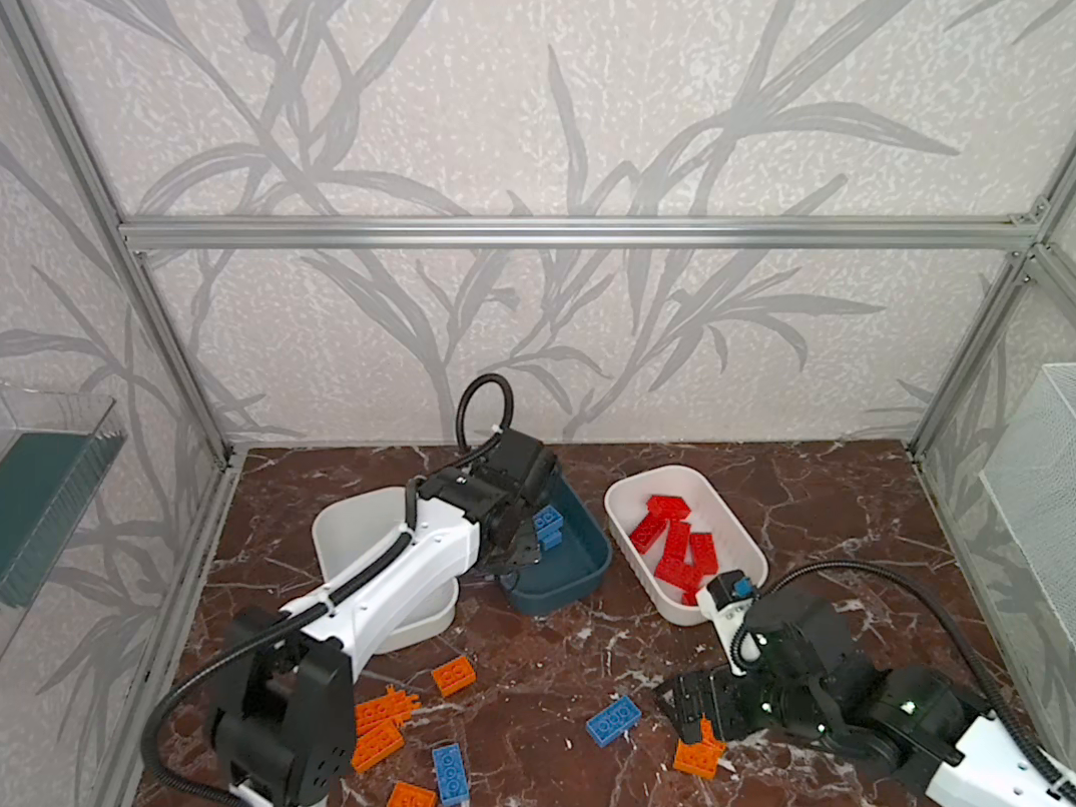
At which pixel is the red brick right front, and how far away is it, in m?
(648, 531), 1.087 m
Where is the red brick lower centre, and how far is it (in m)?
(673, 568), 1.057 m
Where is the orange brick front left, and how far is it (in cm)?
(411, 801), 85.0 cm
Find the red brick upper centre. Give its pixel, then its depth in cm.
(659, 510), 109.6 cm
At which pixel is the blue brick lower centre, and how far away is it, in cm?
(605, 726), 90.8 cm
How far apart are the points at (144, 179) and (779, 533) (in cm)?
98.9
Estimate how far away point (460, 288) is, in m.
1.05
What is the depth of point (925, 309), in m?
1.08
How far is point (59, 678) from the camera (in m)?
0.88
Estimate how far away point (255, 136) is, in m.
0.88
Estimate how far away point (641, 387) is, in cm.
119.2
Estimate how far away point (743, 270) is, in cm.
103.8
